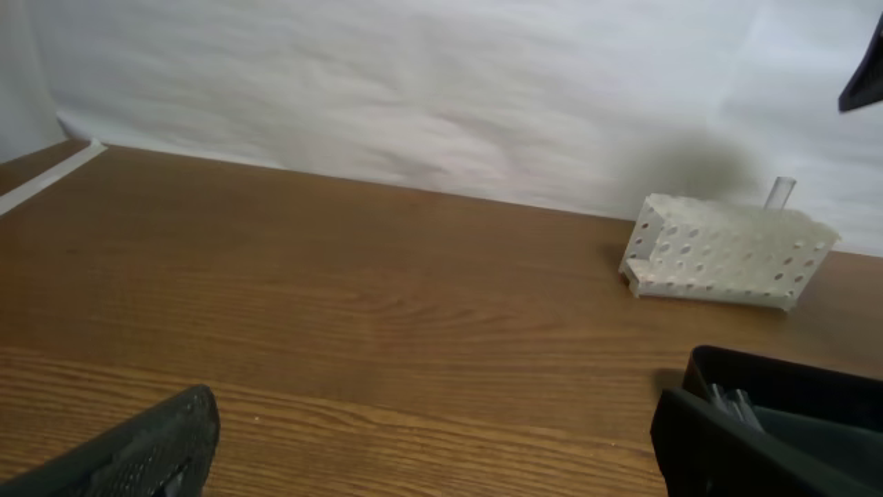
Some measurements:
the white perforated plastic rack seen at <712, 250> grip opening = 10 cm
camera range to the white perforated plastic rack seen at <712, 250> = 44 cm
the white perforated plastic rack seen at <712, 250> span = 18 cm
